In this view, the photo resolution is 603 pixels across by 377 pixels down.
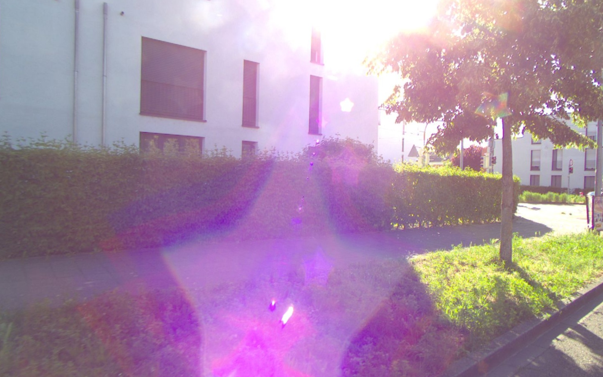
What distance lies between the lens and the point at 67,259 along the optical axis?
597 cm

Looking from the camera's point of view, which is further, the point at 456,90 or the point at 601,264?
the point at 601,264

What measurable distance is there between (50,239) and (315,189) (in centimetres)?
504

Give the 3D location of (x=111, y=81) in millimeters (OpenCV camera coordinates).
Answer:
(-5634, -3058, 12381)

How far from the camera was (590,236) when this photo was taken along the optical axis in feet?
31.9

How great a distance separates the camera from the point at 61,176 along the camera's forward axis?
6.36 meters

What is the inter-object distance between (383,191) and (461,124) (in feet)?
10.5

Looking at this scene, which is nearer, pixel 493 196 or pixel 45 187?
pixel 45 187

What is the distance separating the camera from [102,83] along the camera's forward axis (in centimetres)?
1219

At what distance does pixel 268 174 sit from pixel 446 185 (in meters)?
5.80

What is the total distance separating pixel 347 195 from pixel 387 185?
4.70 ft

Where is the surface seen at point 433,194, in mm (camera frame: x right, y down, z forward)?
(3662, 154, 11532)

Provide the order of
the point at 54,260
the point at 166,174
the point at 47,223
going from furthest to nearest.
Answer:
the point at 166,174, the point at 47,223, the point at 54,260

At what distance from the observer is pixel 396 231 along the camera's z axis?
10136mm

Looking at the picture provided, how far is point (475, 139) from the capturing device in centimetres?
765

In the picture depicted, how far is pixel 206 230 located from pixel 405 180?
5347mm

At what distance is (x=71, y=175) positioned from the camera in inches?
256

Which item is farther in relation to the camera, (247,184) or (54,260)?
(247,184)

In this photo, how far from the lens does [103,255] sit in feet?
20.9

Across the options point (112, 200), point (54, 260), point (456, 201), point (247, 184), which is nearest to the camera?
point (54, 260)

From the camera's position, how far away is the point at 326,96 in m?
17.6

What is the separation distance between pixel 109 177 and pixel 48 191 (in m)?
0.87

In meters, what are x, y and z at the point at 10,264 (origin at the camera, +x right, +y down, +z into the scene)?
(-3.85, 0.97, 5.55)
